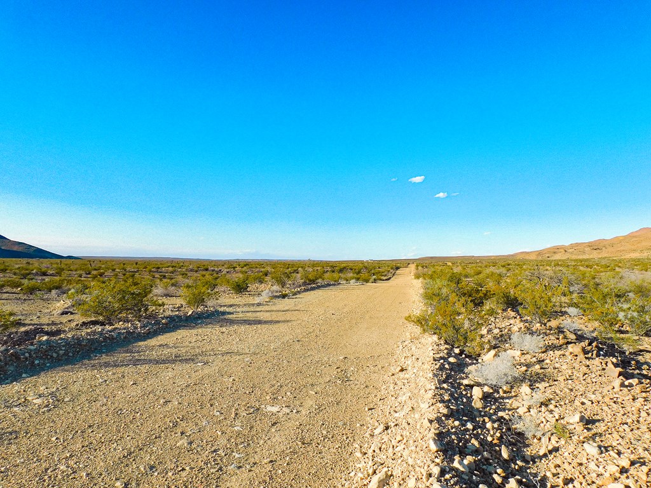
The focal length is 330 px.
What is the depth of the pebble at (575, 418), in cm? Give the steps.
Edges: (566, 418), (587, 418)
Actual span ~ 28.7 cm
Apparent span = 587 - 566 = 21 px
Distance from the camera = focal length * actual span / apparent span = 330 * 28.7 / 21 = 451.0 cm
